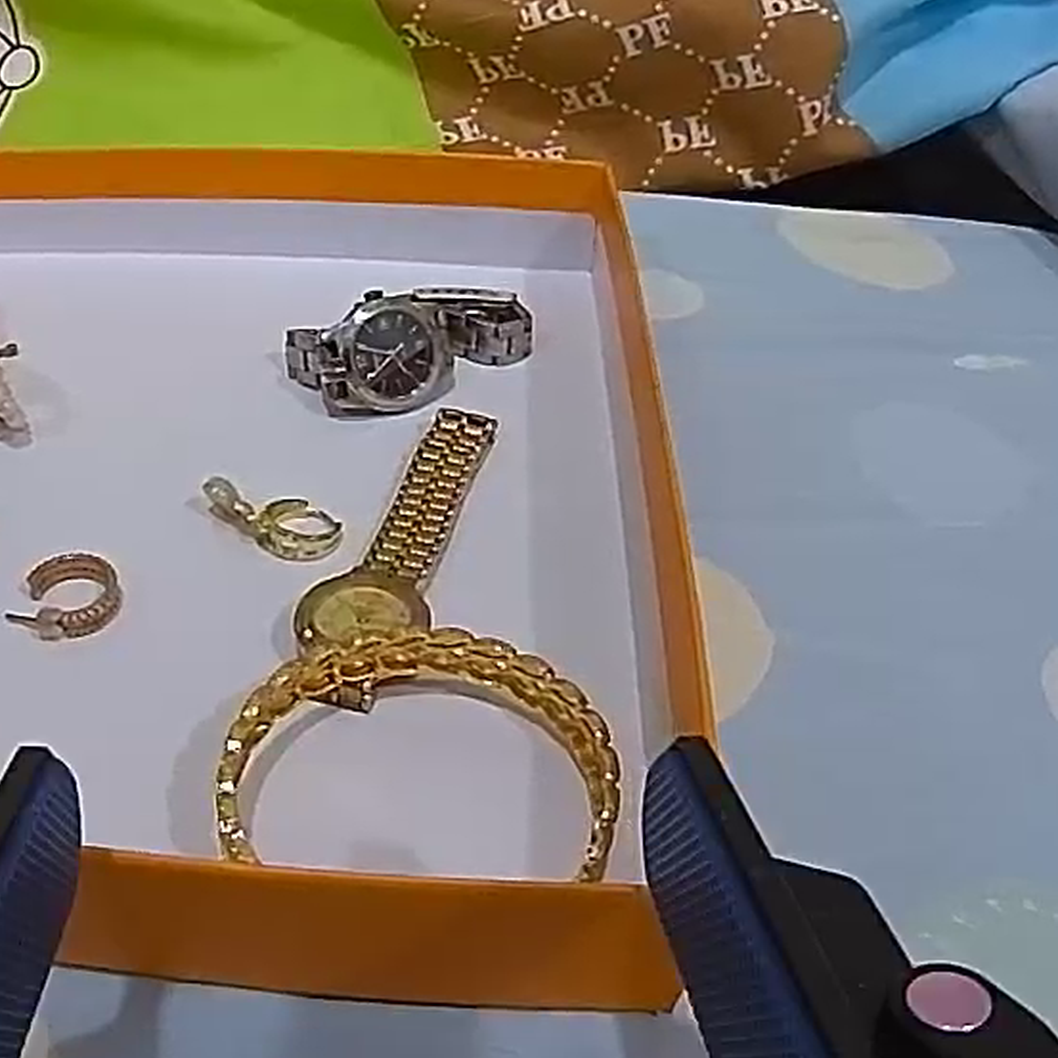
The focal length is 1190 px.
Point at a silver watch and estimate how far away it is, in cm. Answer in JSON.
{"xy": [391, 354], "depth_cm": 25.1}
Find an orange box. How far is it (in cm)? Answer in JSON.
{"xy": [146, 286], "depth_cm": 29.6}
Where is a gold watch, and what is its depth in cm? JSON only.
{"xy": [358, 605], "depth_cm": 20.0}
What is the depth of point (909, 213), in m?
0.364
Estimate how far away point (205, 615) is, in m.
0.208
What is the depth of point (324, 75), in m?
0.391
